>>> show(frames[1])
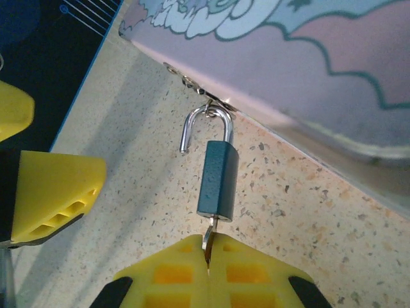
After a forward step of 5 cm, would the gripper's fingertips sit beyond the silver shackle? yes
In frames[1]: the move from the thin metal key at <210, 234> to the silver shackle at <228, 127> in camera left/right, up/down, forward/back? right by 0.7 cm, then up by 3.8 cm, then forward by 1.3 cm
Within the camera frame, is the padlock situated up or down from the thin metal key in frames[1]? up
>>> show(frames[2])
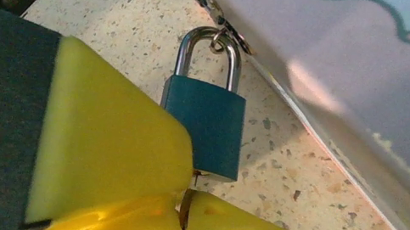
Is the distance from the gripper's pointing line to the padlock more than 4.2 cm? no
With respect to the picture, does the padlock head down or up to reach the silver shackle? up
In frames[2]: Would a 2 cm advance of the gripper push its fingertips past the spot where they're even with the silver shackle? no
